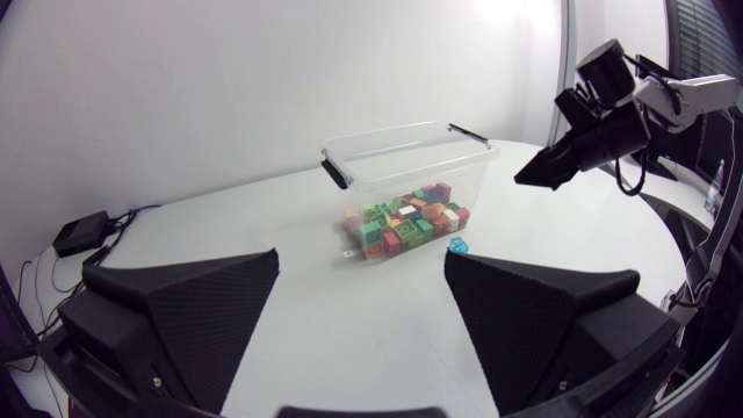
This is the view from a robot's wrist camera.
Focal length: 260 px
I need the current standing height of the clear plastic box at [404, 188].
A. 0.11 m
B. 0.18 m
B
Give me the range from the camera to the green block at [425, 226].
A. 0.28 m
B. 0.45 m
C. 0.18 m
B
